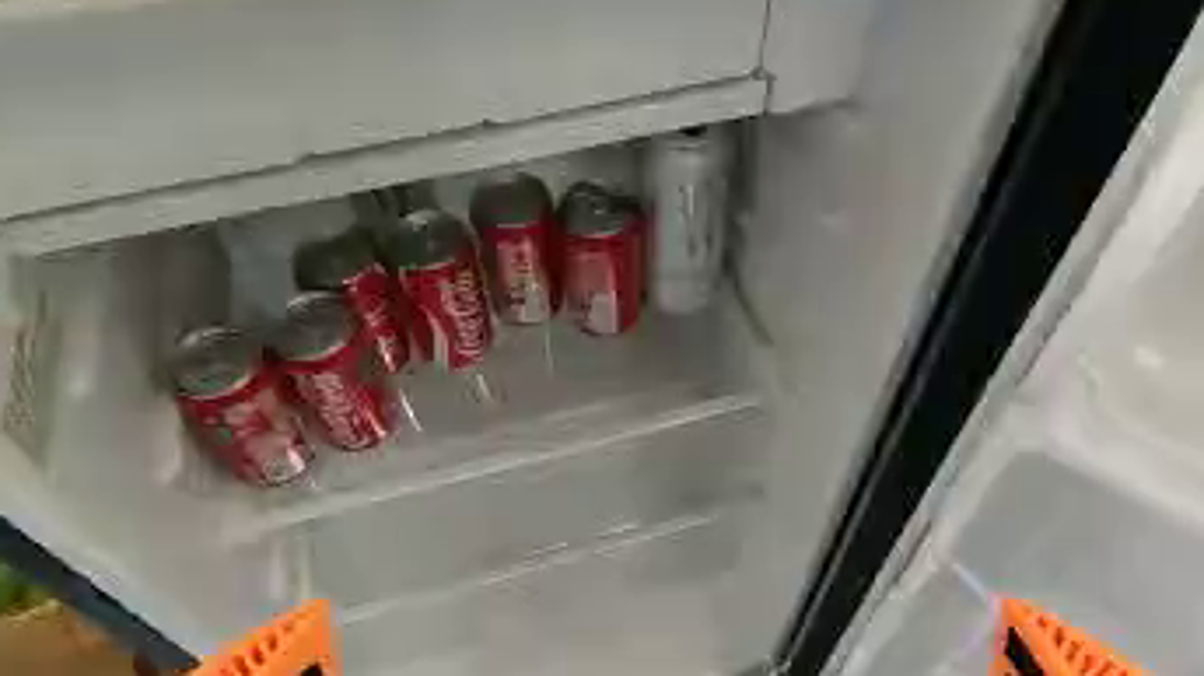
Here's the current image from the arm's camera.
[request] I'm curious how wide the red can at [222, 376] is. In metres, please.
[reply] approximately 0.055 metres
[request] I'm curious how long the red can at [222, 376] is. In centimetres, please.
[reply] approximately 10.4 centimetres
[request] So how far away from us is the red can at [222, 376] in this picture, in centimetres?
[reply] approximately 47.5 centimetres
